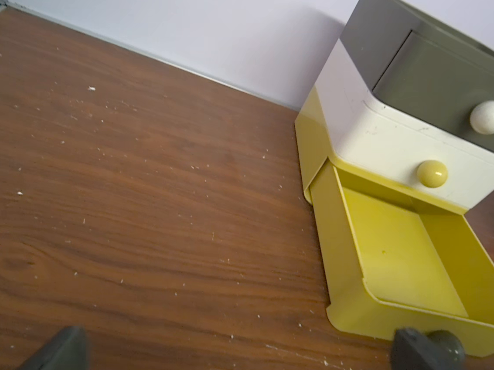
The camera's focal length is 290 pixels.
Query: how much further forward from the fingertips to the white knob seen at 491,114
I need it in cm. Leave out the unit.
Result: 19.8
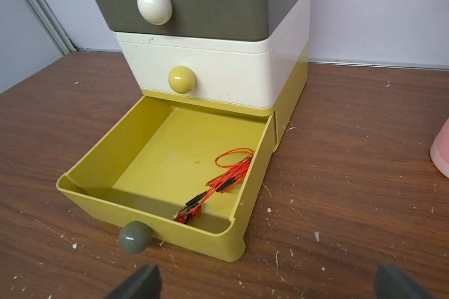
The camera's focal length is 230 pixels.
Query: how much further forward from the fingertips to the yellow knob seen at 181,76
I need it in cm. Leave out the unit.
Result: 20.0
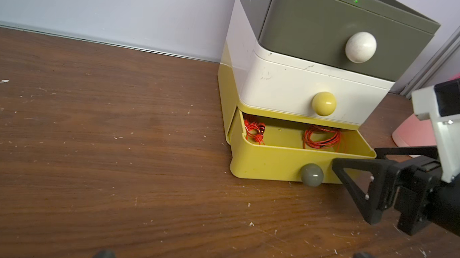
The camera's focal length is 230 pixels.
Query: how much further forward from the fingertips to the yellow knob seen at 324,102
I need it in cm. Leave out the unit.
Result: 20.1
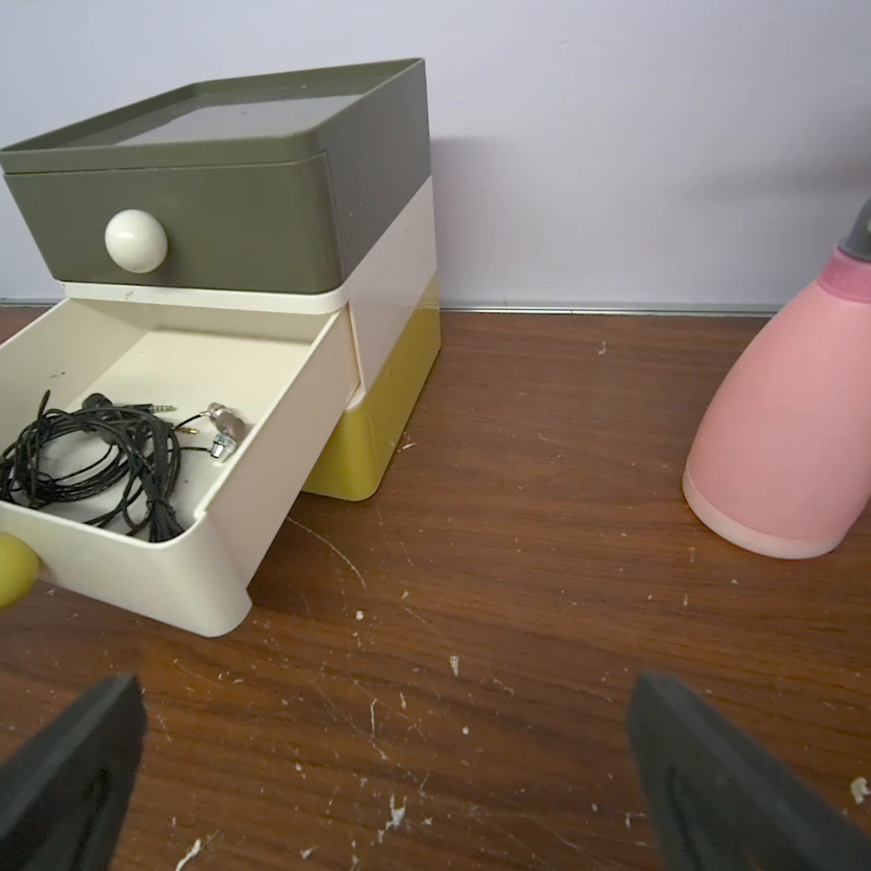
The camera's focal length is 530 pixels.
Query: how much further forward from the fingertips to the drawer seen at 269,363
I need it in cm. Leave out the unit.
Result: 25.9
